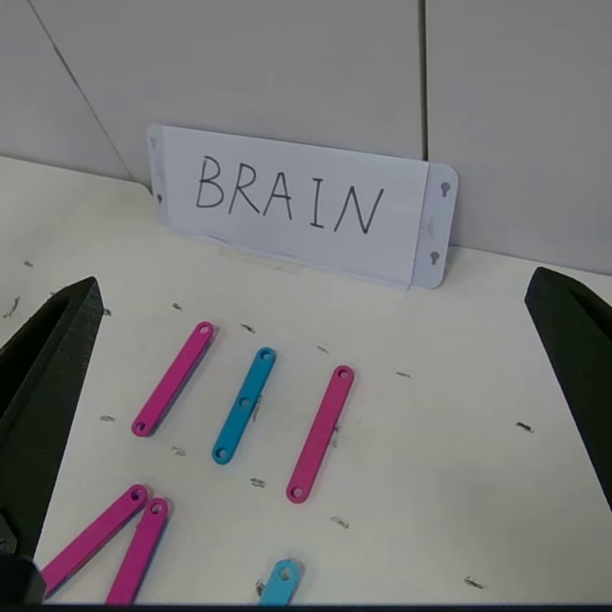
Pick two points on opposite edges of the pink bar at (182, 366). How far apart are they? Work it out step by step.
Real size ≈ 13.1 cm
Opposite edges: (138, 435), (210, 324)
Apparent size = √((210 - 138)² + (435 - 324)²) = 132 px
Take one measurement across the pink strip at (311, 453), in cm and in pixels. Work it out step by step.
Real size ≈ 12.9 cm
Opposite edges: (293, 502), (346, 366)
Apparent size = √((346 - 293)² + (502 - 366)²) = 146 px
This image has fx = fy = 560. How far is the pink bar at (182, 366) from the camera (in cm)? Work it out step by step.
Depth = focal length · real size / apparent size = 560 · 13.1 / 132 = 55.6 cm
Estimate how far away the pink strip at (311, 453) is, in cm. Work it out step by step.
Depth = focal length · real size / apparent size = 560 · 12.9 / 146 = 49.5 cm
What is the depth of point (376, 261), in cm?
54.6
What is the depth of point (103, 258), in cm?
67.1
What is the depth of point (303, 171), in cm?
54.2
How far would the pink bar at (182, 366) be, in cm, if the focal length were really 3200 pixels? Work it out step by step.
Depth = focal length · real size / apparent size = 3200 · 13.1 / 132 = 317.6 cm
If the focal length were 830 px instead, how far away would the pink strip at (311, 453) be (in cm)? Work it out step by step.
Depth = focal length · real size / apparent size = 830 · 12.9 / 146 = 73.3 cm
